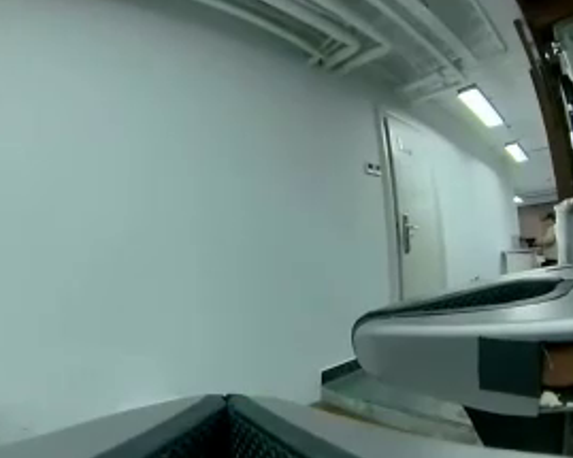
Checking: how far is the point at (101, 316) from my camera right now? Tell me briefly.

The camera is 1.21 metres from the point at (101, 316).

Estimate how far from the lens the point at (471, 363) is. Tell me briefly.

The depth is 0.09 metres.

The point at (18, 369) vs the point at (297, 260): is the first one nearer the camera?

yes

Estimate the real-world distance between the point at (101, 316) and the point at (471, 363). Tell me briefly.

Around 1.44 metres.

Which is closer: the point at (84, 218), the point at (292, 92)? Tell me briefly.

Looks like the point at (84, 218).

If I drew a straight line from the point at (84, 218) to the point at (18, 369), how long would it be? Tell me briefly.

Around 0.71 metres, point to point.

